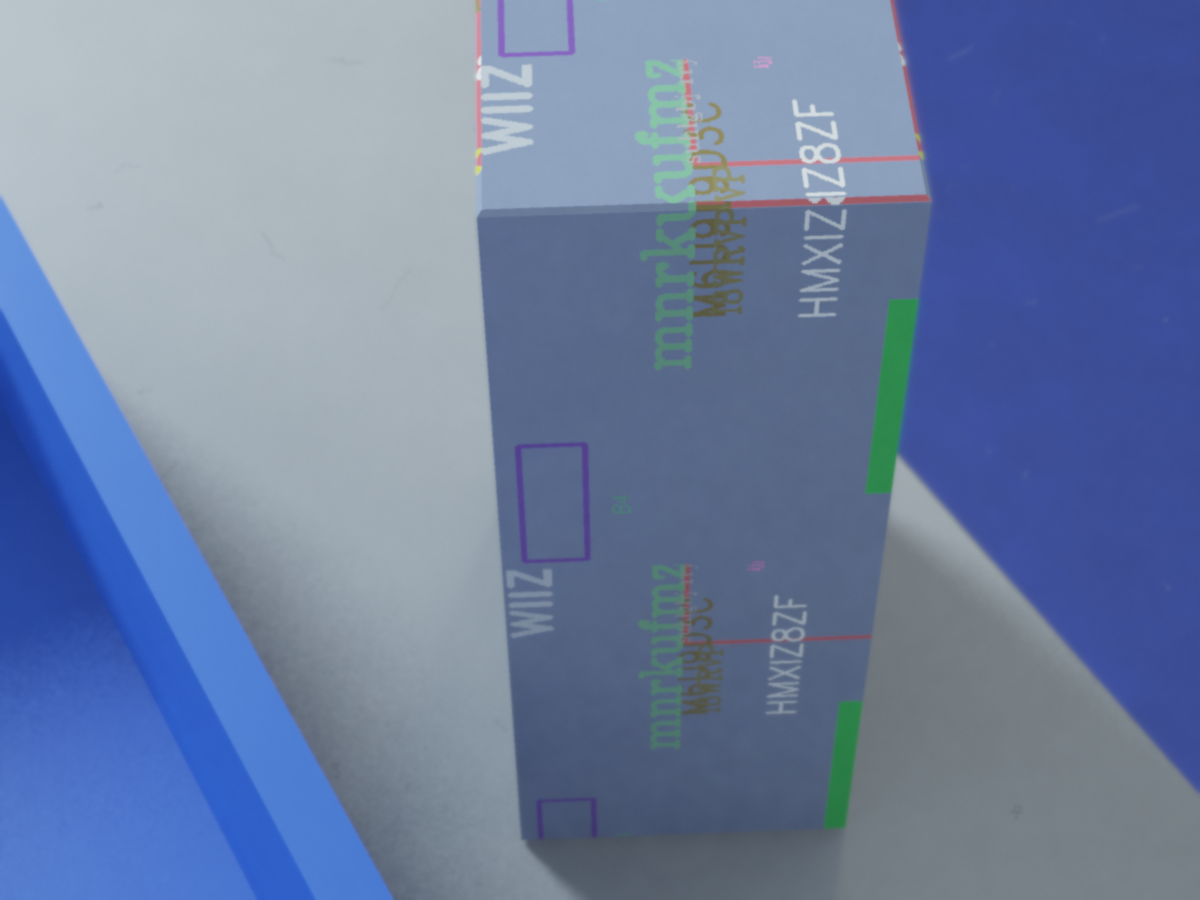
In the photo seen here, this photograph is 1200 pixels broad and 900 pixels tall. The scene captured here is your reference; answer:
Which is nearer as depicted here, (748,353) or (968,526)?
(748,353)

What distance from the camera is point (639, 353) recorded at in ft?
1.121

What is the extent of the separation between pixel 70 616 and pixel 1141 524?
3.421ft

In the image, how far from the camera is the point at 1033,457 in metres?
1.458

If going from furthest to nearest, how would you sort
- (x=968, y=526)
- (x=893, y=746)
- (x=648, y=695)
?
(x=968, y=526)
(x=893, y=746)
(x=648, y=695)

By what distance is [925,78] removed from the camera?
5.563 feet

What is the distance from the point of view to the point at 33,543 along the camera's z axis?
0.494m

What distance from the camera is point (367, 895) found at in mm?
357

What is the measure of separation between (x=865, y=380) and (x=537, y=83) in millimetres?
67

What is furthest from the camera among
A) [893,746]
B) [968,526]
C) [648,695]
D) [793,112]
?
[968,526]

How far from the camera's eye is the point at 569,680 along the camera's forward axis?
0.407 meters

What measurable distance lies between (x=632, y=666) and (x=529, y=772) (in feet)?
0.127

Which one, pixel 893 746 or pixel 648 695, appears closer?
pixel 648 695

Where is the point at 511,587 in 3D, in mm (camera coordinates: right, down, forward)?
(-15, 23, 385)

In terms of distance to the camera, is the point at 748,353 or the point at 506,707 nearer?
the point at 748,353

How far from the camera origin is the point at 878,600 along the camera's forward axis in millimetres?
486

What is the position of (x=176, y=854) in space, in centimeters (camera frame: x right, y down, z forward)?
(-8.2, 7.9, 44.4)

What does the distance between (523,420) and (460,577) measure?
5.66 inches

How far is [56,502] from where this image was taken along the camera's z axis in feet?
1.620

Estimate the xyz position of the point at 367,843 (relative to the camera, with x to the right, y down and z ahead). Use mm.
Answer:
(-46, 77, 449)

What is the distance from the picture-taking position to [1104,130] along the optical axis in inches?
65.22

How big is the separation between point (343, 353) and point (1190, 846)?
220mm

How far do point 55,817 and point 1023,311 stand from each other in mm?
1172
